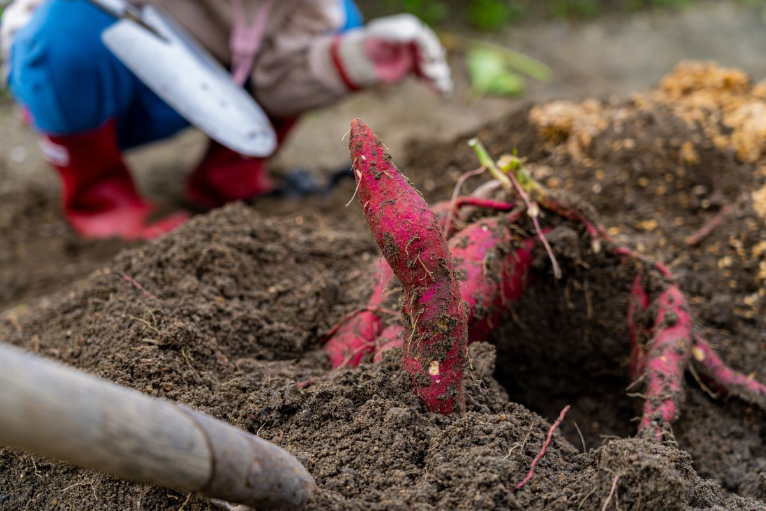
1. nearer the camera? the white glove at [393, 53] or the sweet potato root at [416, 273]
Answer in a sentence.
The sweet potato root is the nearer one.
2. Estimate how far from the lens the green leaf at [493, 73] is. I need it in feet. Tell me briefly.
Approximately 5.7 feet.
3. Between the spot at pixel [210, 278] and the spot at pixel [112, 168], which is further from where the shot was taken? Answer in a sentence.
The spot at pixel [112, 168] is the more distant one.
